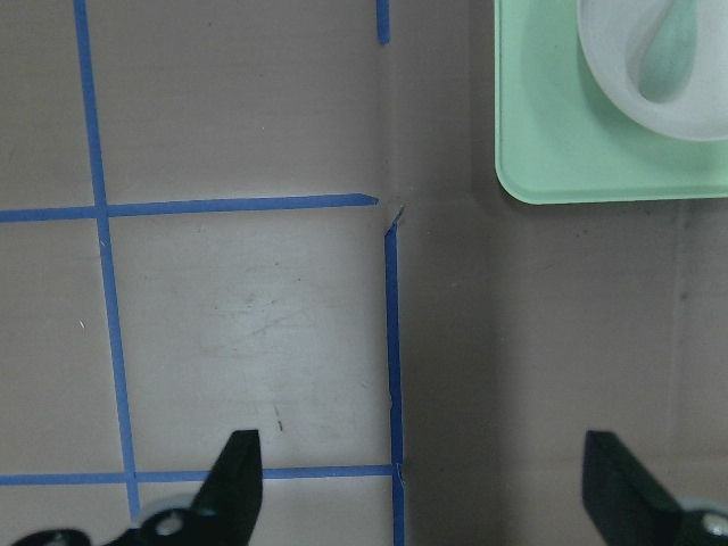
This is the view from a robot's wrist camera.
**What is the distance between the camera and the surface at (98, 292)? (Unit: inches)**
17.8in

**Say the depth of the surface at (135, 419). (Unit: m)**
0.468m

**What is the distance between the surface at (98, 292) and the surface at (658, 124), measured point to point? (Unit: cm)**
48.2cm

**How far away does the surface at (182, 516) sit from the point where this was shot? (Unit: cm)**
10.6cm

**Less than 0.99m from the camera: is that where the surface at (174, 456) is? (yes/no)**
Yes

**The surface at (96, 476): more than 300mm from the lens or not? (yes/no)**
Yes

